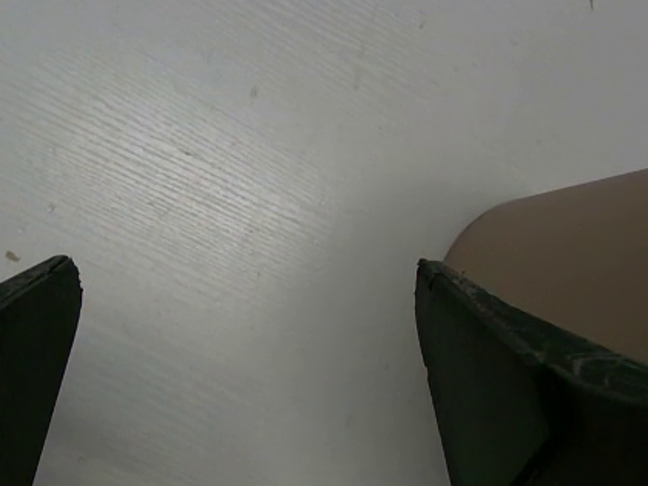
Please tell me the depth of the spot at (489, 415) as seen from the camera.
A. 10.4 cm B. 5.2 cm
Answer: A
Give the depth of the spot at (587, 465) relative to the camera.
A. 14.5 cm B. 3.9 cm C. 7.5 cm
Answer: C
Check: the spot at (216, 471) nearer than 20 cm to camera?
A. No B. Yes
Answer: A
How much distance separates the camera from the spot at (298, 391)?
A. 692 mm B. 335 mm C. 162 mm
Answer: B
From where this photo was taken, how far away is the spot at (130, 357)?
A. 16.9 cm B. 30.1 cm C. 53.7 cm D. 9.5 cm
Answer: B
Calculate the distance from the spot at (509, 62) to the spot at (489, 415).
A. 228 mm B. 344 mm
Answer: B
